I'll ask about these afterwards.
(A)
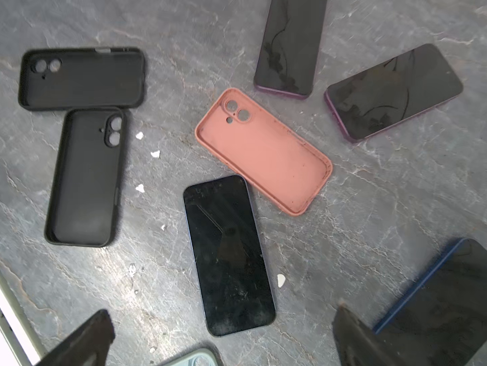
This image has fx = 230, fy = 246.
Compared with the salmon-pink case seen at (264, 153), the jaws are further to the left in the image.
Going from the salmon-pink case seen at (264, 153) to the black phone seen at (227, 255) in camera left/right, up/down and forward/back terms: 0.043 meters left, 0.103 meters down and 0.027 meters back.
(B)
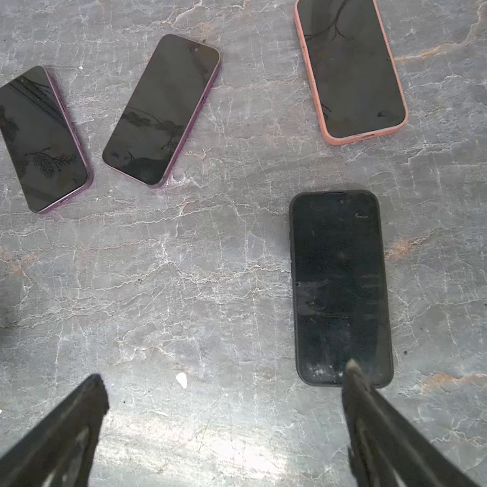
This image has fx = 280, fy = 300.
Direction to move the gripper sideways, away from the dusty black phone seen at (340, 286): left.
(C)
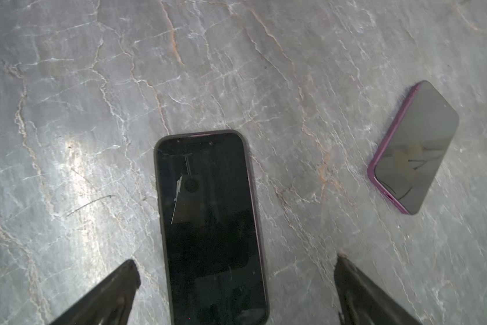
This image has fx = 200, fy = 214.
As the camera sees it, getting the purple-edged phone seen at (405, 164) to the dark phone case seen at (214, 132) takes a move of 0.202 meters left, 0.026 meters up and 0.052 meters back.
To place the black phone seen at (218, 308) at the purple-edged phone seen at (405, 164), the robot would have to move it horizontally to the right in the image.
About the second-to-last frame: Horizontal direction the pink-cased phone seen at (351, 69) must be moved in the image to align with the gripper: left.
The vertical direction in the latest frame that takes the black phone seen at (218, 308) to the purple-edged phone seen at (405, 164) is up.
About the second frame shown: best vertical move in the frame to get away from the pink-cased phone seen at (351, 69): down
